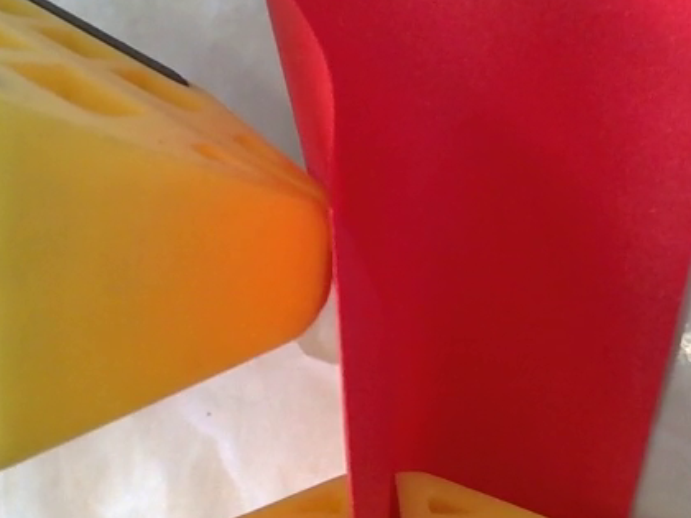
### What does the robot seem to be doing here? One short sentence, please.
It seems to be gripping or handling a thin, bent red piece of material.

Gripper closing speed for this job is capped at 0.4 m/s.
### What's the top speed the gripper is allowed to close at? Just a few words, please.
0.4 m/s

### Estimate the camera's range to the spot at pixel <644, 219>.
Roughly 8.3 centimetres from the viewpoint.

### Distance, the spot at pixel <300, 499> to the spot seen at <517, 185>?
Around 5.3 centimetres, point to point.

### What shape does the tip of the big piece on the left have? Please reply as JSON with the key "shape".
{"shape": "blunt wedge with rounded corners"}

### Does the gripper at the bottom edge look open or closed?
Nearly closed

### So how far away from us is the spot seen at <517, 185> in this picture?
It's roughly 9.4 centimetres from the lens.

